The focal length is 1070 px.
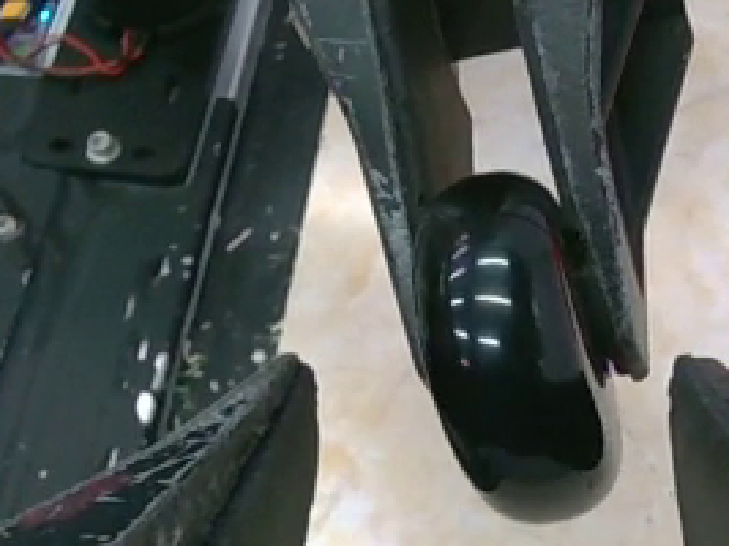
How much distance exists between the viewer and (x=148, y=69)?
491 mm

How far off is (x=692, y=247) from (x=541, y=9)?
317mm

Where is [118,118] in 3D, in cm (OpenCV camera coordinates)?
(-10.4, -6.7, 48.0)

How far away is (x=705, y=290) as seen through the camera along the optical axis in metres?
0.432

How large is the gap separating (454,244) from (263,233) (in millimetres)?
331

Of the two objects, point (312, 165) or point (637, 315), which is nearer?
point (637, 315)

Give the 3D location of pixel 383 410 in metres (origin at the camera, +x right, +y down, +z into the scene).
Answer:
(0.008, 0.053, 0.419)

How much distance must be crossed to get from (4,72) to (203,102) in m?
0.092

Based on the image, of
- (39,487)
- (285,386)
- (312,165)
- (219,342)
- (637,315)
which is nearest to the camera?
(285,386)

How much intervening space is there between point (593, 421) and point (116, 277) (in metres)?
0.336

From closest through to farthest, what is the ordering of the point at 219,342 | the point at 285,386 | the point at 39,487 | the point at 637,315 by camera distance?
the point at 285,386 → the point at 637,315 → the point at 39,487 → the point at 219,342

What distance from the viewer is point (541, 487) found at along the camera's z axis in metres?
0.145

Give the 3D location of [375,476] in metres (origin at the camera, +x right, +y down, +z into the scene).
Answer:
(0.005, 0.076, 0.407)

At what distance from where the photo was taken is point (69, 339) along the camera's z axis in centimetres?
44.0

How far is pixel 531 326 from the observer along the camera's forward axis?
0.135 m

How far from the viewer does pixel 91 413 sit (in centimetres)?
42.6

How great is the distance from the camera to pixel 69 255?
457 mm

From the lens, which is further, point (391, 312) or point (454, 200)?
point (391, 312)

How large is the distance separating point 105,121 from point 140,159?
2.7 centimetres

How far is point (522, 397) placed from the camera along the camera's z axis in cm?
13.8

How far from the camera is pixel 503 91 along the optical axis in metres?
0.485

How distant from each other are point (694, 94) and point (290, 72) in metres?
0.188
